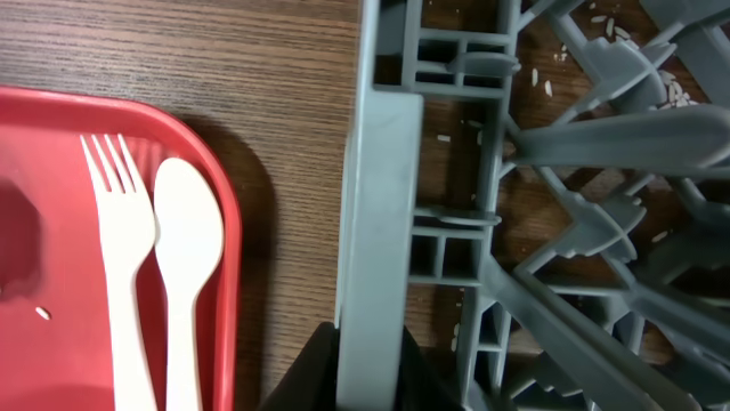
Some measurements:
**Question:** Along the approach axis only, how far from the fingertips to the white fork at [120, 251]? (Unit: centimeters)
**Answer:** 5.6 centimeters.

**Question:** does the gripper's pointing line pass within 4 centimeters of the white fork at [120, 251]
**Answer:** Nope.

